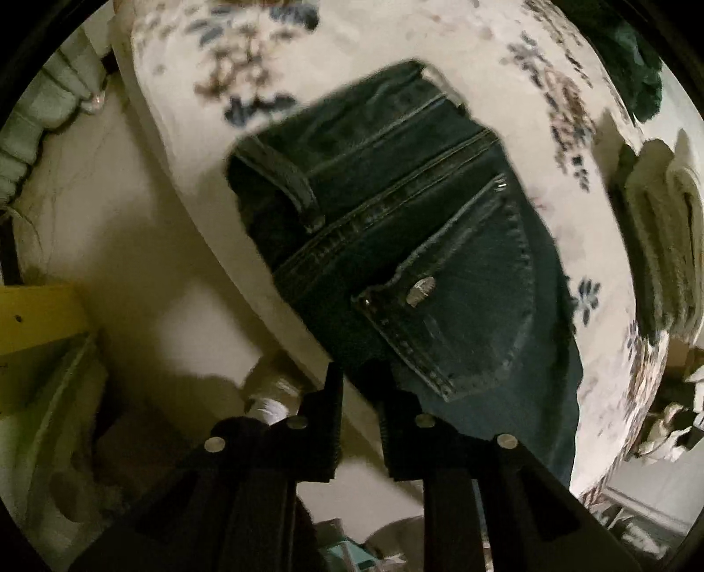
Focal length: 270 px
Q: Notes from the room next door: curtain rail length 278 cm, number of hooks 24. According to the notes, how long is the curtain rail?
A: 278 cm
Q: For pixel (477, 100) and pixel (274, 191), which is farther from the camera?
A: pixel (477, 100)
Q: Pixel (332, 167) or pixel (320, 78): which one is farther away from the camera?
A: pixel (320, 78)
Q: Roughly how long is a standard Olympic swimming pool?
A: An Olympic swimming pool is 50 metres long.
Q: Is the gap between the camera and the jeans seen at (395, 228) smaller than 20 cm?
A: Yes
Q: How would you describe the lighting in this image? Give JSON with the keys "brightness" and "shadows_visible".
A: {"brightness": "dim", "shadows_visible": true}
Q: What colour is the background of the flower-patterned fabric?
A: The background of the fabric is cream.
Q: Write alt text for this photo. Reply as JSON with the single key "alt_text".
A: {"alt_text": "Wrist-camera view of a folded piece of denim clothing on a flower-patterned surface, with dark gripper jaws at the bottom edge"}
